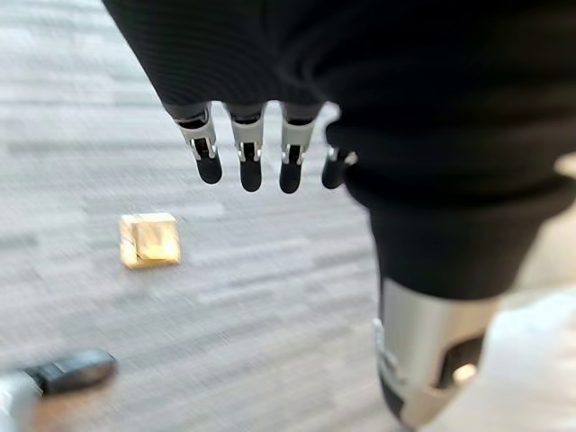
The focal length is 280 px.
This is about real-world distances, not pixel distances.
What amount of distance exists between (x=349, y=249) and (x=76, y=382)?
0.66 m

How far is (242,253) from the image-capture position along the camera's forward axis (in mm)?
687

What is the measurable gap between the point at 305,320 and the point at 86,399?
45.7cm

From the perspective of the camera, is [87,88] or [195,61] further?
[87,88]

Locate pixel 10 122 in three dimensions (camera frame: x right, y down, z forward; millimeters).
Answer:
(-583, -225, 573)

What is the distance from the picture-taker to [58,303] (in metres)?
0.53

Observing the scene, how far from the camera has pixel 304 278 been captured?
73.1 cm

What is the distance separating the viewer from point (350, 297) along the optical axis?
76.9 centimetres

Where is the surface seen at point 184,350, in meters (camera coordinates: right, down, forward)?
(-0.229, 0.248, 0.592)

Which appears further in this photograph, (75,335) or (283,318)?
(283,318)

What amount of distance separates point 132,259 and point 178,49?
2.022 ft

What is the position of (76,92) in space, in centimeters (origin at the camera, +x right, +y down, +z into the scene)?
(-49.0, -31.6, 63.6)

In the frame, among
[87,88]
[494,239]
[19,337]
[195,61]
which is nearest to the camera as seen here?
[494,239]

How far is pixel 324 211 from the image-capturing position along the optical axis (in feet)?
2.65

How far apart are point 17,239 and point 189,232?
30.6cm

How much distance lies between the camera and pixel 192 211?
2.186 feet

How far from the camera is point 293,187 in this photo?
20.9 centimetres

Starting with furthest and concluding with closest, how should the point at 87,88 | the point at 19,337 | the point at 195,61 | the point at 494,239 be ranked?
the point at 87,88 → the point at 19,337 → the point at 195,61 → the point at 494,239

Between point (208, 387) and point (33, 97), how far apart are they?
722 mm

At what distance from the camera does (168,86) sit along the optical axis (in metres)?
0.10

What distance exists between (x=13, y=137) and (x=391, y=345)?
0.81m

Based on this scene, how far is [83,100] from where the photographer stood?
636mm

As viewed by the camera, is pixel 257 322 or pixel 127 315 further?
pixel 257 322
